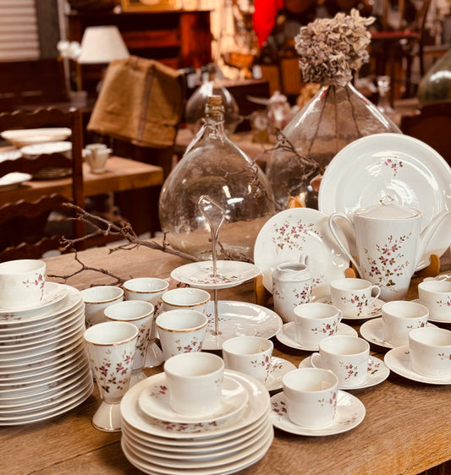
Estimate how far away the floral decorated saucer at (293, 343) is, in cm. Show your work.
Edges: (276, 334), (358, 335)
Physical size ~ 14.1 cm
Size in pixels = sqrt((358 - 276)**2 + (335 - 334)**2) = 82 px
Focal length ~ 680 px
Distance from the camera = focal length * physical size / size in pixels = 680 * 14.1 / 82 = 116.9 cm
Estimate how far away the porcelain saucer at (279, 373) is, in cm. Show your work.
Edges: (280, 357), (271, 391)
Physical size ~ 5.5 cm
Size in pixels = sqrt((280 - 271)**2 + (391 - 357)**2) = 35 px
Distance from the camera = focal length * physical size / size in pixels = 680 * 5.5 / 35 = 106.9 cm
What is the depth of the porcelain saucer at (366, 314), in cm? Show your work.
Edges: (315, 301), (384, 304)
Physical size ~ 13.1 cm
Size in pixels = sqrt((384 - 315)**2 + (304 - 301)**2) = 69 px
Distance from the camera = focal length * physical size / size in pixels = 680 * 13.1 / 69 = 129.1 cm
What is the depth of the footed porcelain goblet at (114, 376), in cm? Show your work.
Edges: (113, 321), (96, 429)
Physical size ~ 15.0 cm
Size in pixels = sqrt((113 - 96)**2 + (429 - 321)**2) = 109 px
Distance from the camera = focal length * physical size / size in pixels = 680 * 15.0 / 109 = 93.6 cm
